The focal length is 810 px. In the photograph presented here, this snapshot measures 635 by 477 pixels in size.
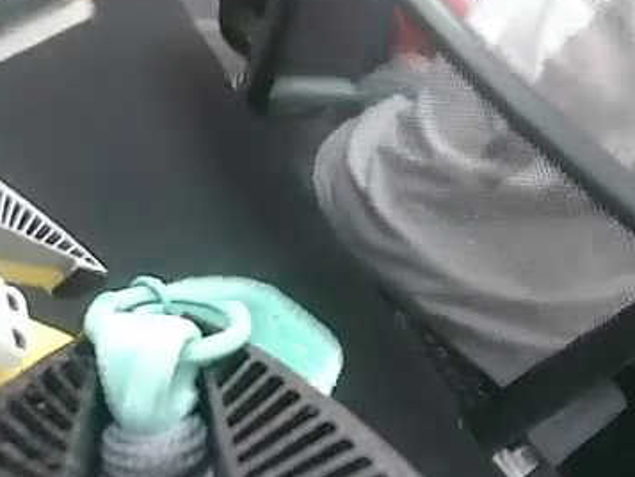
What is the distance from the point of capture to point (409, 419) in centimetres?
55.6

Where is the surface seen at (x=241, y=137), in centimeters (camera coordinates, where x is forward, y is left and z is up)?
(65.1, 6.2, 8.2)

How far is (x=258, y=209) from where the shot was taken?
1.982 ft

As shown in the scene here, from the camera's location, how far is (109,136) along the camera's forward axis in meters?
0.557

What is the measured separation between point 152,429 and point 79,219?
40.3 centimetres

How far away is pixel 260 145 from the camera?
26.00 inches

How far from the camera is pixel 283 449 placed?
98mm

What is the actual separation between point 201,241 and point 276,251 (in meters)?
0.063

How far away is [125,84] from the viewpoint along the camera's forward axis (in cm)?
60.5

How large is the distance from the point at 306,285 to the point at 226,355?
46.3 cm

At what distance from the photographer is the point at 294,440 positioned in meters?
0.100

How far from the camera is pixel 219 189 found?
0.591 m

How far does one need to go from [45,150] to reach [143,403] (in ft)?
1.437

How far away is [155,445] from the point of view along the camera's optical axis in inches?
4.30

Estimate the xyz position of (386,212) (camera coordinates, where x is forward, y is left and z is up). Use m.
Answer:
(0.697, -0.058, 0.022)

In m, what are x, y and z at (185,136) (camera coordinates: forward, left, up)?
(0.609, 0.100, 0.078)
